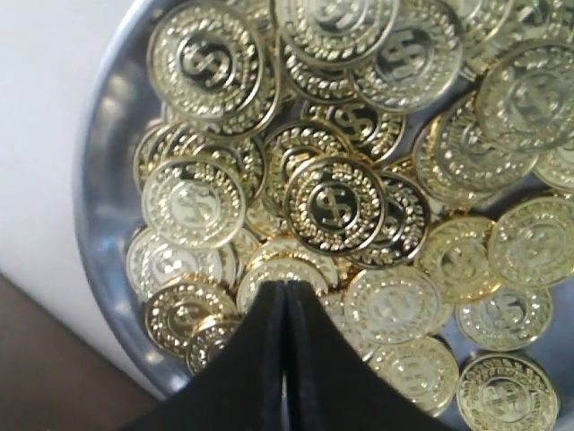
Compared with point (569, 176), point (97, 278) is farther from the lens by 3 centimeters.
The 3D distance between point (186, 304) and point (164, 248) comes to 2 centimeters.
The distance between the lens and point (154, 320) is 16 centimeters.
The camera sees point (164, 248) at a depth of 15 centimeters.
Measured in 3D, the distance from point (114, 201) to point (154, 320) is 5 centimeters.
